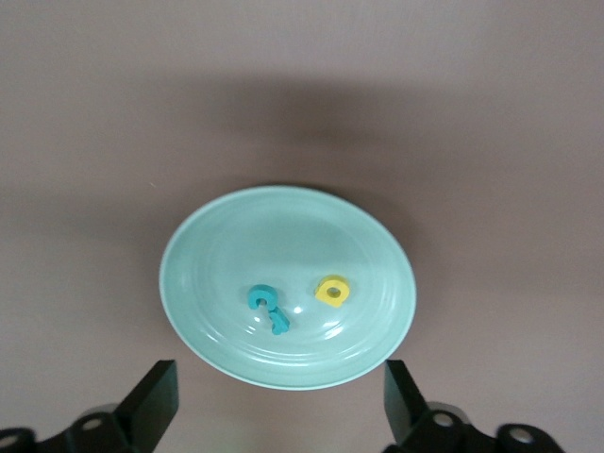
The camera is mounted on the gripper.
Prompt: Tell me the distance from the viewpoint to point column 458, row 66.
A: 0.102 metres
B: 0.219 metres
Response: B

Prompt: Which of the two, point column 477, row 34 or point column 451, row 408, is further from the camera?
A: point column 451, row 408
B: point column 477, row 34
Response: A

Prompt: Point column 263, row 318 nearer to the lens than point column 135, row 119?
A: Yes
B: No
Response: B

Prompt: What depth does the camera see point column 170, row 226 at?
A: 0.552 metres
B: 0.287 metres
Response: B

